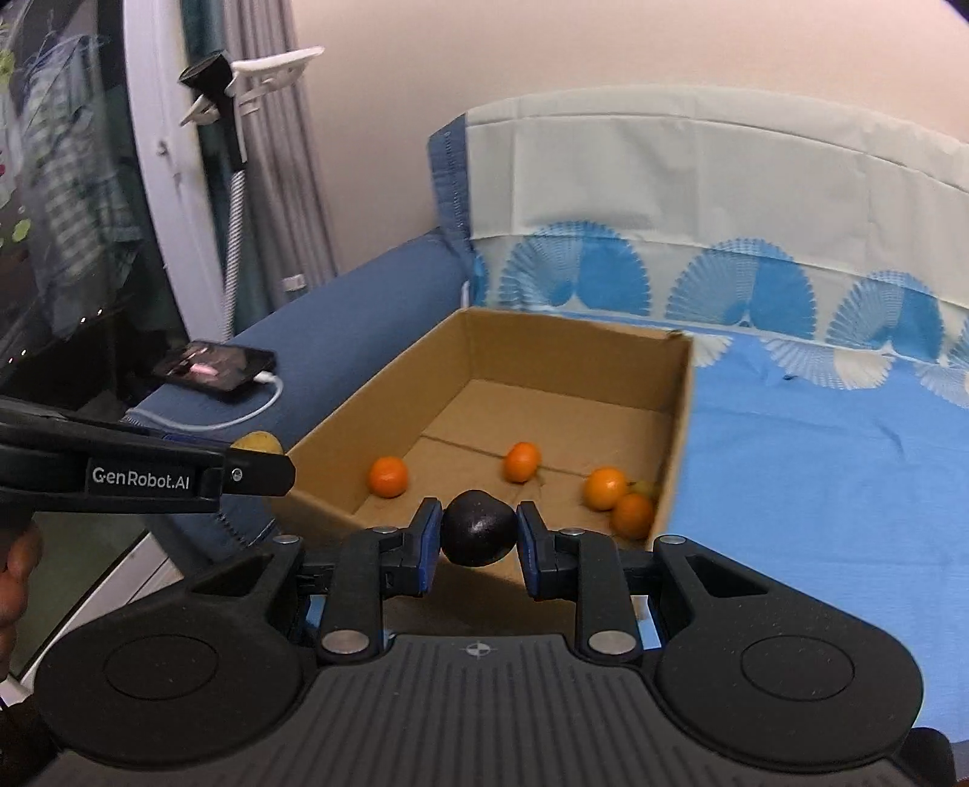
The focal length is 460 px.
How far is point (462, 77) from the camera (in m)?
0.79
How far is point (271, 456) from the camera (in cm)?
18.6
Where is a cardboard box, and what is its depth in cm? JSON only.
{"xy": [597, 395], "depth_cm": 53.4}
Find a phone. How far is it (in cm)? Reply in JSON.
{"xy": [210, 367], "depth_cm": 41.2}
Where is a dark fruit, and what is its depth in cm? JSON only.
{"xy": [479, 525], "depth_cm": 13.2}
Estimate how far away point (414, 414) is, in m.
0.50
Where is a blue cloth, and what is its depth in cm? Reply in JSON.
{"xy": [334, 337], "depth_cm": 52.0}
